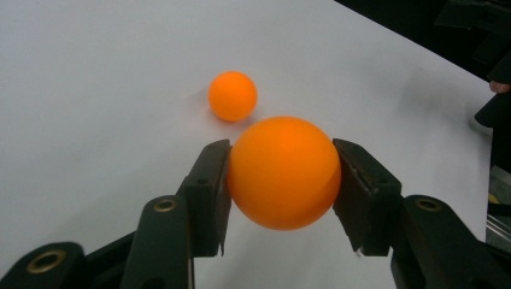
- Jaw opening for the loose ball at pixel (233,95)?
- approximately 3.8 centimetres
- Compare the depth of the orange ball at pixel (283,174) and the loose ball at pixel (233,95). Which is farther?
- the loose ball
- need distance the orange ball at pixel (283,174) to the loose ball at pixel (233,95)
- approximately 13.8 centimetres
